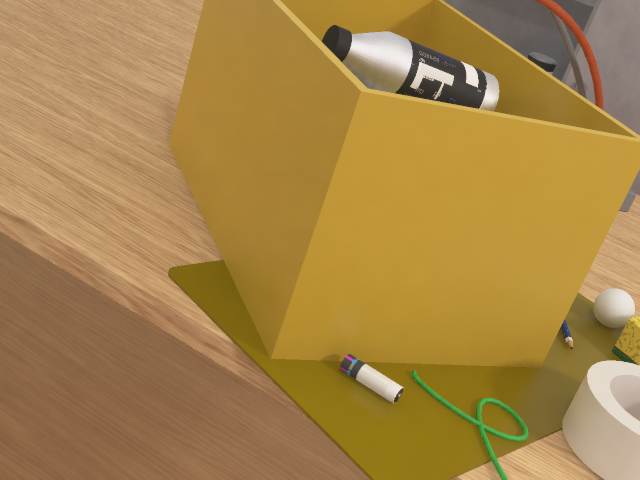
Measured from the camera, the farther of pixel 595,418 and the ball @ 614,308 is the ball @ 614,308.
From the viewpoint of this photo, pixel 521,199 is 695 mm away.
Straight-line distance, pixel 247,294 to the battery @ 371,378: 129 mm.
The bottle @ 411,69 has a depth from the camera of 782 mm.
